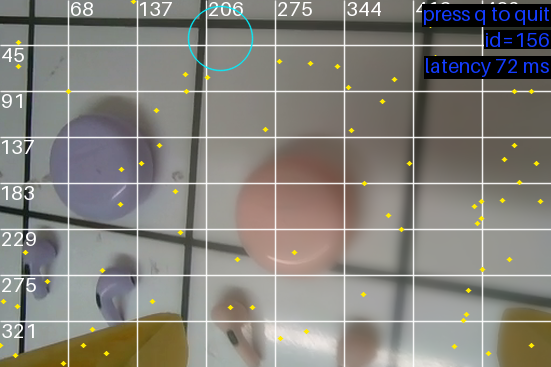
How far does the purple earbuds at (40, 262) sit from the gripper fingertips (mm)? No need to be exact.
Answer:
194 mm
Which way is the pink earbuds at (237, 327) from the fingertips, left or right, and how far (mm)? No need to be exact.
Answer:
44 mm to the left
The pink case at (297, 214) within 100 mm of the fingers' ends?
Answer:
Yes
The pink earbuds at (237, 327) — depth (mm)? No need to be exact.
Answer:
187 mm
